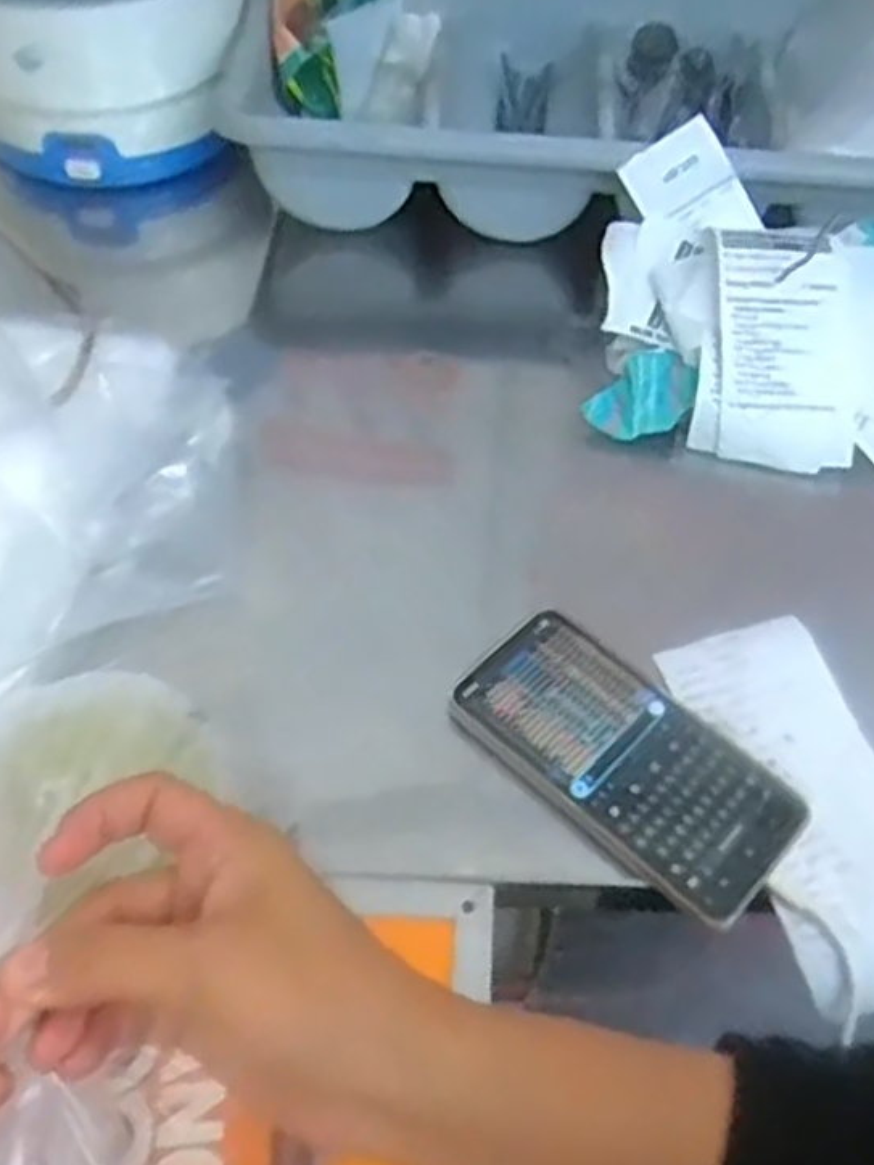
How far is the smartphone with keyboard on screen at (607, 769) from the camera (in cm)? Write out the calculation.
Endpoints: (483, 657), (770, 877)
Physical size ≈ 17.5 cm
Size in pixels = √((770 - 483)² + (877 - 657)²) = 362 px
Focal length ≈ 1160 px
Depth = focal length · physical size / size in pixels = 1160 · 17.5 / 362 = 56.1 cm
